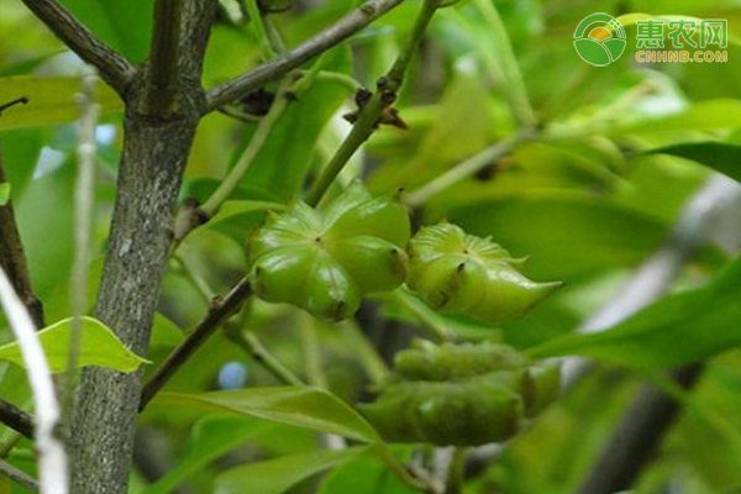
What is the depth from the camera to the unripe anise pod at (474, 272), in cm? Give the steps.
Edge pixels: (411, 238), (554, 290)
True size across the view ≈ 2.7 cm
Apparent size = √((554 − 411)² + (290 − 238)²) = 152 px
Focal length ≈ 5140 px
Depth = focal length × true size / apparent size = 5140 × 2.7 / 152 = 91.3 cm
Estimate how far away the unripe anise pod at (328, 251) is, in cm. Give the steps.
Edge pixels: (249, 243), (408, 243)
True size across the view ≈ 2.8 cm
Apparent size = 408 − 249 = 159 px
Depth = focal length × true size / apparent size = 5140 × 2.8 / 159 = 90.5 cm
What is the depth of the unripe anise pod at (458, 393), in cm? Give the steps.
Edge pixels: (374, 388), (557, 395)
True size across the view ≈ 3.5 cm
Apparent size = √((557 − 374)² + (395 − 388)²) = 183 px
Depth = focal length × true size / apparent size = 5140 × 3.5 / 183 = 98.3 cm
